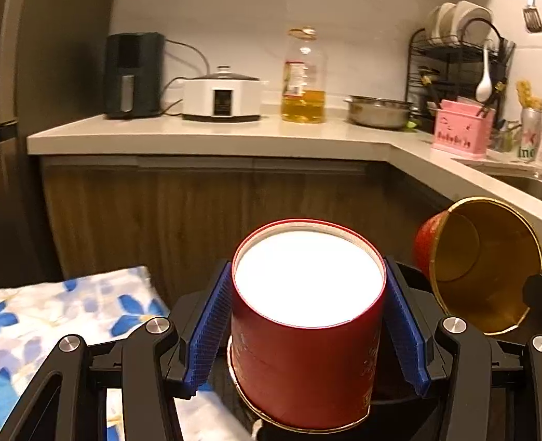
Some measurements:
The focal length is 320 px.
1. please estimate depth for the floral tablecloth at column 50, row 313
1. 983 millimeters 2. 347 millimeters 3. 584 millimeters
2. 347 millimeters
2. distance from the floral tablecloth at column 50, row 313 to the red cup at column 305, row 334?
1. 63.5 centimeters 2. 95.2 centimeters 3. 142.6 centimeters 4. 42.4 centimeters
4. 42.4 centimeters
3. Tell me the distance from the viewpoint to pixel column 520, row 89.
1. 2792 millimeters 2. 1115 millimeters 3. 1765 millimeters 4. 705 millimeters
4. 705 millimeters
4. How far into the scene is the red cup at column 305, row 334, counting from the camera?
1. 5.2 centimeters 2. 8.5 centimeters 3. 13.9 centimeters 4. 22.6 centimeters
2. 8.5 centimeters
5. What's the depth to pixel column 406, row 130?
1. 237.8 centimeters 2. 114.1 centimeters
2. 114.1 centimeters
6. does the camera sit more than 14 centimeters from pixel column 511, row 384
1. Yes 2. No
2. No
